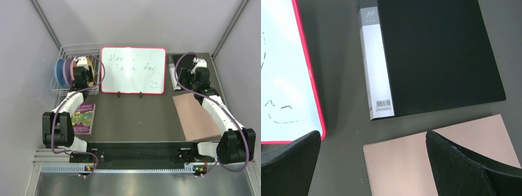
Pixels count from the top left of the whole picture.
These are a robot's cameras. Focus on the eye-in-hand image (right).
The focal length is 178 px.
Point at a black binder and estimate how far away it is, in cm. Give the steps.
Pixel: (436, 50)
Edges: (364, 60), (490, 43)
Apparent size = sqrt((490 - 364)**2 + (60 - 43)**2) = 127 px
True size ~ 24.0 cm
Depth = focal length * true size / apparent size = 178 * 24.0 / 127 = 33.6 cm
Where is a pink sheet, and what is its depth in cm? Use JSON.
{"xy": [406, 174], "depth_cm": 30.0}
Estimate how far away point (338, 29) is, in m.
0.372
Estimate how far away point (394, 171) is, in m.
0.304
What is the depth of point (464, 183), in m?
0.086
